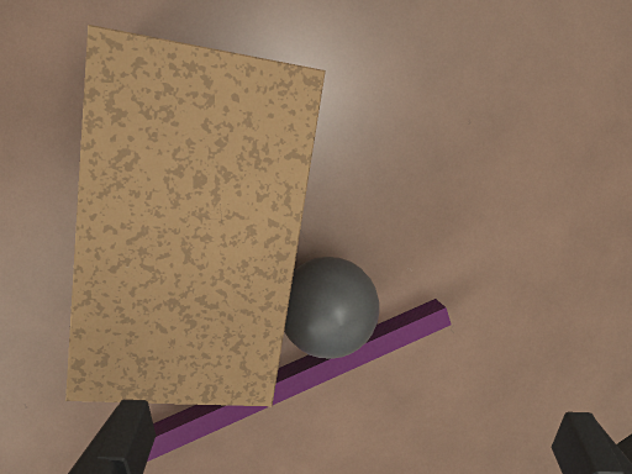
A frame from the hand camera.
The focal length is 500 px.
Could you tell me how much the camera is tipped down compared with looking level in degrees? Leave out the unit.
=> 71
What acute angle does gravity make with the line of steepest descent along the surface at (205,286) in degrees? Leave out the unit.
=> 90
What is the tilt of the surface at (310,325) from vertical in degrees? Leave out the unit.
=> 56
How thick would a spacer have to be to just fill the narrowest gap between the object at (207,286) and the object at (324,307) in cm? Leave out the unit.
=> 0.4
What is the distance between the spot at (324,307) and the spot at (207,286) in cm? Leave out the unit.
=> 7.3
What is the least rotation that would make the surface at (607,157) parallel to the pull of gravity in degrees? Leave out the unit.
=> 90
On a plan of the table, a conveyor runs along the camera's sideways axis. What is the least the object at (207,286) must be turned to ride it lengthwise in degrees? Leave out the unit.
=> 81
